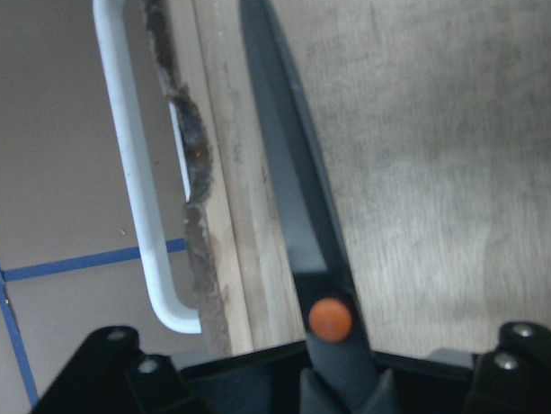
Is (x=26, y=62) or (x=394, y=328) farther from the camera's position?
(x=26, y=62)

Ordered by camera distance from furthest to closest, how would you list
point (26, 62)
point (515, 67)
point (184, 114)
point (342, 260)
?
point (26, 62), point (515, 67), point (184, 114), point (342, 260)

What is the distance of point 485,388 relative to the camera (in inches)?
3.49

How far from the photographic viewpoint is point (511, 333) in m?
0.107

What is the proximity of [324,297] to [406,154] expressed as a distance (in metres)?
0.118

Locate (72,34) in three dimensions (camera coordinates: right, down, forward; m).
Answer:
(-0.158, -0.134, 0.323)

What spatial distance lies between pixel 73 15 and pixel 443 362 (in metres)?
0.348

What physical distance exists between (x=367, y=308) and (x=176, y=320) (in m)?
0.094

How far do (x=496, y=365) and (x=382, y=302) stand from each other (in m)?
0.112

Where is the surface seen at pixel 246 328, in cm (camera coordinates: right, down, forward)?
(-1.2, 5.1, 17.6)

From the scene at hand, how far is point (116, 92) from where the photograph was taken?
186mm

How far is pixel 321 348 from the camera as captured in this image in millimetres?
110

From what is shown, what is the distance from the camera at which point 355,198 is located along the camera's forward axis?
20.6 cm

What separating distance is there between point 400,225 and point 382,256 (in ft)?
0.058

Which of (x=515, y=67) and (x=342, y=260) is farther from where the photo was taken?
(x=515, y=67)

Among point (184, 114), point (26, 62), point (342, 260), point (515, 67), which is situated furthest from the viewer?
point (26, 62)

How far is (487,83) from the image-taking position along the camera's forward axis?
0.195m

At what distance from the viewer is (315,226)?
0.354ft

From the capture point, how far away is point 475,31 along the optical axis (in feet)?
0.638

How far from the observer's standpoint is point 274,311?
0.657 ft

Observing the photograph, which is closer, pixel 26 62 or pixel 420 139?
pixel 420 139

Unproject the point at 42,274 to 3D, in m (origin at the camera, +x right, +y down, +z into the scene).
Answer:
(-0.186, 0.054, 0.333)

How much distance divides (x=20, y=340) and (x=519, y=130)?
38.1 cm
